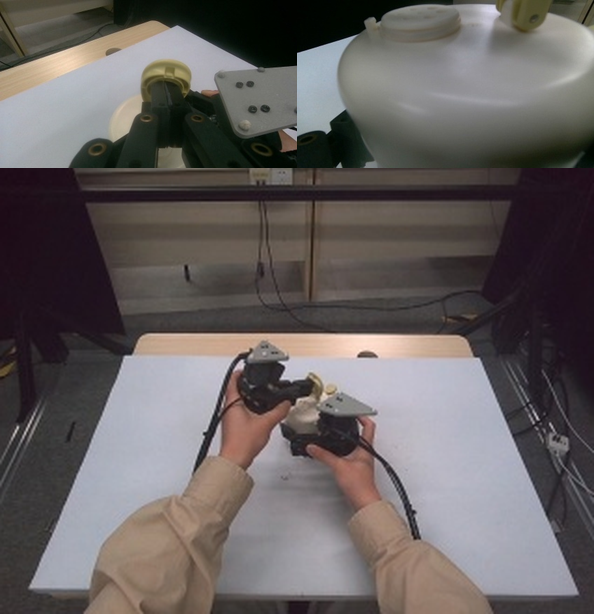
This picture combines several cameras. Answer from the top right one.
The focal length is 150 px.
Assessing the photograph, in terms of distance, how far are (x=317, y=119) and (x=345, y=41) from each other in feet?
0.852

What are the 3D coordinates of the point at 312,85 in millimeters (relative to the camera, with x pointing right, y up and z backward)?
(-196, -3, -224)

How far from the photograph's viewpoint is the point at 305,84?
0.227 m

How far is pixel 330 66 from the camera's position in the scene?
0.875ft

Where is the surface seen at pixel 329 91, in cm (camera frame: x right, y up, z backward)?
(-16.1, -1.1, -21.1)

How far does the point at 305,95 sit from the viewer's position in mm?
206

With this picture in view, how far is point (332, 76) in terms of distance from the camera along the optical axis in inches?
9.46

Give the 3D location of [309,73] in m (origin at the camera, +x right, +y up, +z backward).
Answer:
(-0.224, 0.017, -0.250)

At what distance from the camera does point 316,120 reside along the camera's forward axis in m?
0.170

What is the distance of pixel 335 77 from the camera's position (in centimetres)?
23.9

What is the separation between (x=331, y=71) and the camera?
25.5cm

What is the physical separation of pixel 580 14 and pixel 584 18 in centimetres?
3.6

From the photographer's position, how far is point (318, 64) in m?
0.275

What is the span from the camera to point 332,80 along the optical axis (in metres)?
0.231
